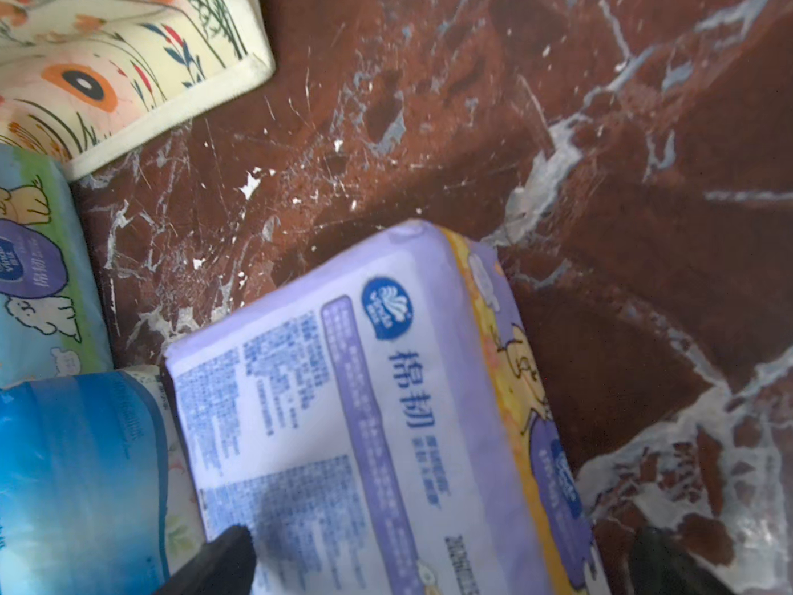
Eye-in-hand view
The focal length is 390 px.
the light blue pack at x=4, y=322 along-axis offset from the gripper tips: 10.5 cm
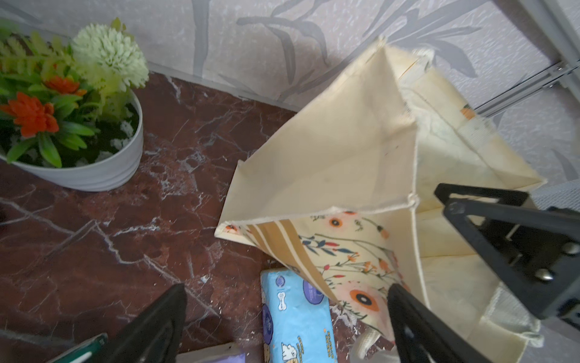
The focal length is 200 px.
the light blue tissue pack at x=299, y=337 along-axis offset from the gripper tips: 10.4 cm
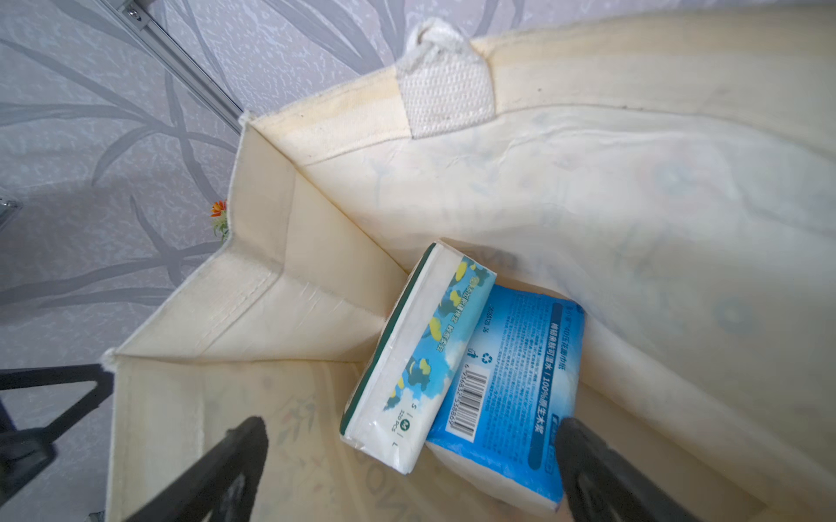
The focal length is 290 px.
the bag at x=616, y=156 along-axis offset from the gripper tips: 5.7 cm
